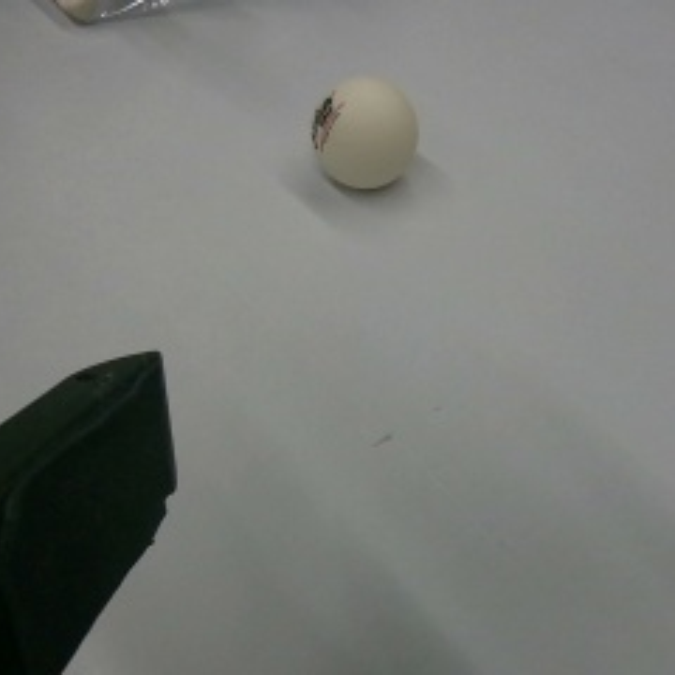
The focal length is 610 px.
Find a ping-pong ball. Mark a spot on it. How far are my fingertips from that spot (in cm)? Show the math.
Where the fingertips would meet: pixel (463, 372), depth ≈ 11.2 cm
Ping-pong ball: pixel (364, 119), depth ≈ 21.0 cm
Forward = object depth − fingertip depth = 21.0 − 11.2 = 9.8 cm
Right of the fingertips ≈ -2.6 cm
Down from the fingertips ≈ -8.1 cm
Straight-line distance = √(forward² + right² + down²) = √(9.8² + (-2.6)² + (-8.1)²) = 13.0 cm
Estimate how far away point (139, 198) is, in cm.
21.9
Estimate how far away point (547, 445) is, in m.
0.175
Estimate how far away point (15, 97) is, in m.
0.248
